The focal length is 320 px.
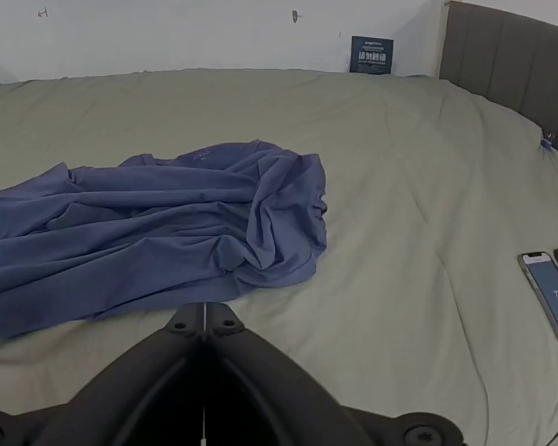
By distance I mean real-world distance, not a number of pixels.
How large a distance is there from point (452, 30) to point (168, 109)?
3.381ft

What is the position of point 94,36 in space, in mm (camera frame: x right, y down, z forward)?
(-668, -691, 912)

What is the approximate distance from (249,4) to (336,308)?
3.447 feet

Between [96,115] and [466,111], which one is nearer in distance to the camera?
[96,115]

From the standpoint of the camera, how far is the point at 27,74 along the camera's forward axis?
3.096 feet

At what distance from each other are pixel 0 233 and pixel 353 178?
0.507m

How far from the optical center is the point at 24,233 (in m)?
0.312

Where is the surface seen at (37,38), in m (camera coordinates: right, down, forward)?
(-0.934, -0.718, 0.860)

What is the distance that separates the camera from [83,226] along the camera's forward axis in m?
0.318

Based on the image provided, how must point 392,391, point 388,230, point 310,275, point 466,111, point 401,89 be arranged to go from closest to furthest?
1. point 392,391
2. point 310,275
3. point 388,230
4. point 466,111
5. point 401,89

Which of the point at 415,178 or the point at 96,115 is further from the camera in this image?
the point at 96,115

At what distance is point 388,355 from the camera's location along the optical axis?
0.280 metres

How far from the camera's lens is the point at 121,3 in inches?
33.66

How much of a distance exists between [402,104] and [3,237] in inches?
34.14

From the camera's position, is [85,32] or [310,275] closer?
[310,275]

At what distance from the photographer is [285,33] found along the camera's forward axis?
1020 mm

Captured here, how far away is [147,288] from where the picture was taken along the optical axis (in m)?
0.296

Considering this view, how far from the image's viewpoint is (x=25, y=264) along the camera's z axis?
25.8 centimetres

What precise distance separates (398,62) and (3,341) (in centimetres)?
139.2

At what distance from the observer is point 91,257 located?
29.3cm

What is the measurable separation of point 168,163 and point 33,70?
1.091 m

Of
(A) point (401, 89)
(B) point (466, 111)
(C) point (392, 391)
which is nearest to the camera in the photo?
(C) point (392, 391)

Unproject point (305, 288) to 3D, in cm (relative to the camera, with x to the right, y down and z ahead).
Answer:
(2.9, 6.7, 33.0)
